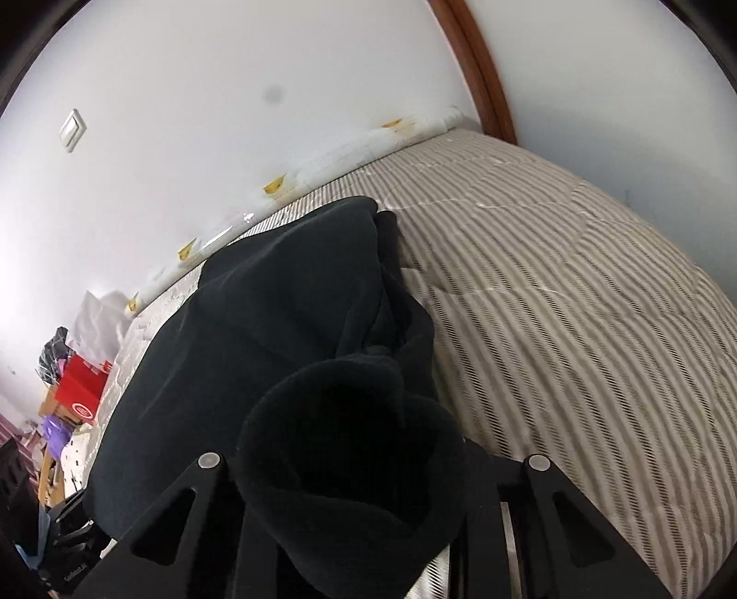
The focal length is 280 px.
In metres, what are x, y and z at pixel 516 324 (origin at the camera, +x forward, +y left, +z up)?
(0.152, -0.083, -0.006)

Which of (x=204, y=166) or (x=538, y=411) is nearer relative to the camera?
(x=538, y=411)

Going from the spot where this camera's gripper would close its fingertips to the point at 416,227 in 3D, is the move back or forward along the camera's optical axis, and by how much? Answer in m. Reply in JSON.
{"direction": "forward", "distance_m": 0.126}

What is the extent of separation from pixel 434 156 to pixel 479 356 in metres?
0.330

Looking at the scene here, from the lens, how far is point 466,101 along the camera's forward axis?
425 mm

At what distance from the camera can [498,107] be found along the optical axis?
0.397m

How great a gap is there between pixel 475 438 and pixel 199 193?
620mm

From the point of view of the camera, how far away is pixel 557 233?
18.0 cm

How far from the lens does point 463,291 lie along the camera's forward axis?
185mm

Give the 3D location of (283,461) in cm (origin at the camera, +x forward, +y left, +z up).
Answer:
(6.9, 2.5, -4.1)

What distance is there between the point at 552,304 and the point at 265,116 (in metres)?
0.536

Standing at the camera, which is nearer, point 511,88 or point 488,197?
point 488,197

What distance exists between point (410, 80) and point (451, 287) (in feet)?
1.510

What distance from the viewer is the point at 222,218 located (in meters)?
0.505

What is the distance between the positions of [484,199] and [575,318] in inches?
6.18

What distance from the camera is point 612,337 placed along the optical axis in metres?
0.117

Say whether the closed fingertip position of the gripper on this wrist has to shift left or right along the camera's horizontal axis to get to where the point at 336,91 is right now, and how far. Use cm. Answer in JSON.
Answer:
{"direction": "left", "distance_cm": 6.9}

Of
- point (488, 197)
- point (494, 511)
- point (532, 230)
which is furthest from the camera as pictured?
point (488, 197)

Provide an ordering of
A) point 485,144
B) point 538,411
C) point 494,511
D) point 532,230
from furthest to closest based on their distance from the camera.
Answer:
point 485,144, point 532,230, point 538,411, point 494,511

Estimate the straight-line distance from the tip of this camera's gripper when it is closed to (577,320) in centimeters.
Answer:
12.1

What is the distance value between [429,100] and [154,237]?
66.3 cm

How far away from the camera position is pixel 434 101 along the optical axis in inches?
16.74

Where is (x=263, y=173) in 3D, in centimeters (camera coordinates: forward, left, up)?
(47.7, 21.4, 27.4)

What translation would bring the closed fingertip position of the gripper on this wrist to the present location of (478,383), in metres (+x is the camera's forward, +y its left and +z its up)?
(0.011, -0.054, 0.000)

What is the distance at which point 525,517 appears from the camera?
5.3 cm

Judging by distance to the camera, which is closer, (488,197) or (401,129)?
(488,197)

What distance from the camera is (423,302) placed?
0.193 meters
